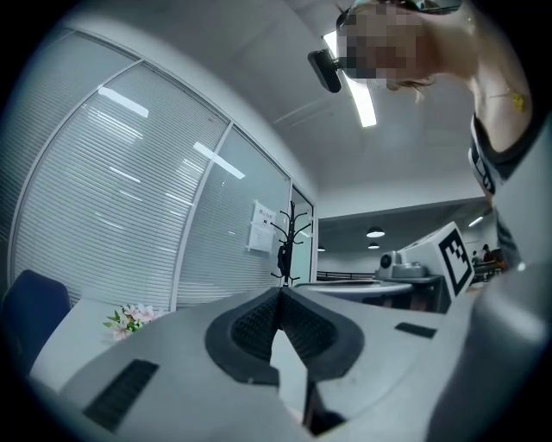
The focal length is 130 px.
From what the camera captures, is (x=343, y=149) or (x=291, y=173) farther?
(x=343, y=149)

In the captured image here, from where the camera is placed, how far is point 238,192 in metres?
1.081

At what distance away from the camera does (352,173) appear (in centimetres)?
233.7

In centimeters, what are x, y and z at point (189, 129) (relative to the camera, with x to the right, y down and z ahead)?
(-65.4, -68.0, 74.8)

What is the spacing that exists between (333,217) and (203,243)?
2.186 meters

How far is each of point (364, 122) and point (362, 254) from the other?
5.177 meters

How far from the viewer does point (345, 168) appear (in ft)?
8.120

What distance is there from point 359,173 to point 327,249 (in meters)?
4.308

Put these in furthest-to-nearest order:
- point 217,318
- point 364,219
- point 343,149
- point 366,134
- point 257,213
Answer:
point 364,219
point 343,149
point 366,134
point 257,213
point 217,318

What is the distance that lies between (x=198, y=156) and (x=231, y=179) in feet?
1.035

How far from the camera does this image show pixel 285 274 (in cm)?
102.8

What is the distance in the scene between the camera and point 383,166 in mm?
1960

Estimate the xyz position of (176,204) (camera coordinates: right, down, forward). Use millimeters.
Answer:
(-619, -100, 684)

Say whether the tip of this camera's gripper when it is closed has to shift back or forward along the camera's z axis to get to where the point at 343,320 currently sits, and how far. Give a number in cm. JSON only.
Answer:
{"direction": "back", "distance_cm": 5.6}

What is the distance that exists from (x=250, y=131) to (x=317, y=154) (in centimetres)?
191.4

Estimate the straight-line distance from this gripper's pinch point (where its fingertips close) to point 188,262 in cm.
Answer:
84.2

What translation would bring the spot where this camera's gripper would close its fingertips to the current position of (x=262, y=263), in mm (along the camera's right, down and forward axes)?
(-141, 362, 1090)

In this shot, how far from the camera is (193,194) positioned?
776 millimetres

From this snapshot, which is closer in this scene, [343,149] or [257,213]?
[257,213]

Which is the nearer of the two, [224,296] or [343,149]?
[224,296]

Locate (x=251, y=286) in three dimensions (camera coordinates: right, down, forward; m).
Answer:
(-0.221, 0.580, 1.059)

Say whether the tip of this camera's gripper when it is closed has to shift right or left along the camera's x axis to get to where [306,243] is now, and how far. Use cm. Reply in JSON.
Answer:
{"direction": "right", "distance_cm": 48.9}

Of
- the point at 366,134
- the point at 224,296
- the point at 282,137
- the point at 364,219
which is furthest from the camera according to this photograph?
the point at 364,219

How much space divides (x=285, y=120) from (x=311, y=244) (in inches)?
87.66

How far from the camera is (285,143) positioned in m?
1.811

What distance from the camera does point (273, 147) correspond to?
1.576m

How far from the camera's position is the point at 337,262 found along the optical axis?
5.410m
